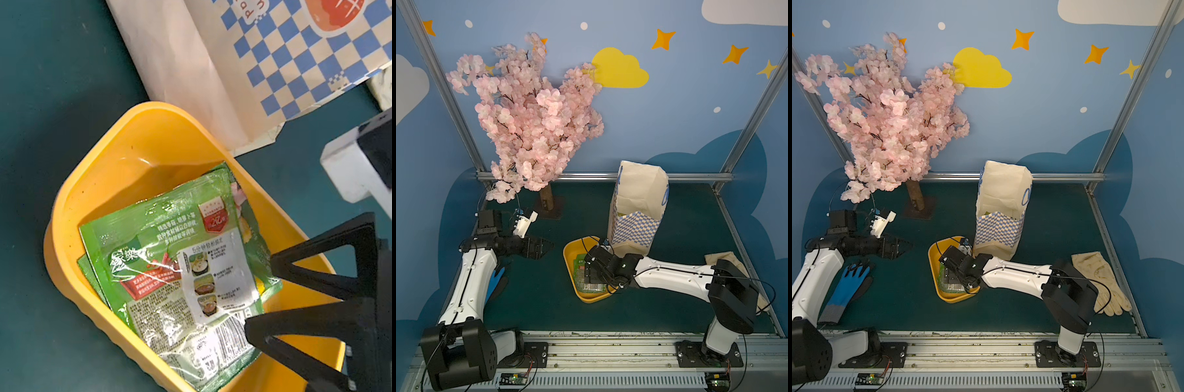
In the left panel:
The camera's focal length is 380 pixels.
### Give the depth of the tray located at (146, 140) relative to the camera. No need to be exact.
approximately 322 mm

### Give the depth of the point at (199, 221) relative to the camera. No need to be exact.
approximately 318 mm

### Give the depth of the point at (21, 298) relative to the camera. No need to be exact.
approximately 252 mm

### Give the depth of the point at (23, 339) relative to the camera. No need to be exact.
approximately 248 mm

